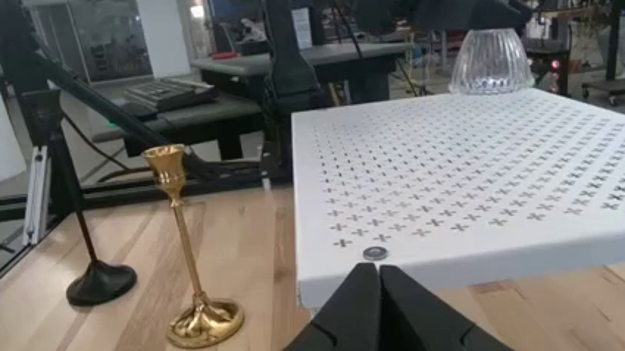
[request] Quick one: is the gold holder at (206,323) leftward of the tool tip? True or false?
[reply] true
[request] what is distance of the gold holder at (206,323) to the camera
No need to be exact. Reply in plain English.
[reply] Looking through the camera, the gold holder at (206,323) is about 41 centimeters away.
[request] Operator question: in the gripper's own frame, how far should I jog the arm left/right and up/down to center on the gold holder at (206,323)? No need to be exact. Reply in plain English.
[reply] The in-plane displacement from the gripper axis to the gold holder at (206,323) amounts to 12 centimeters left and 19 centimeters down.
